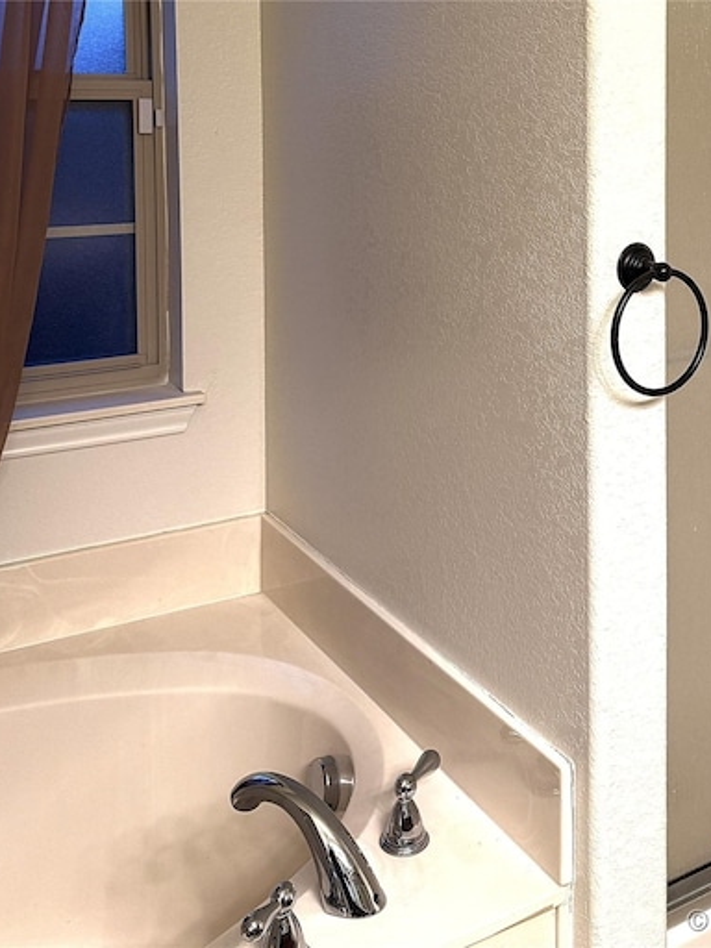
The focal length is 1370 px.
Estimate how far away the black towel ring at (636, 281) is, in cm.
146.5
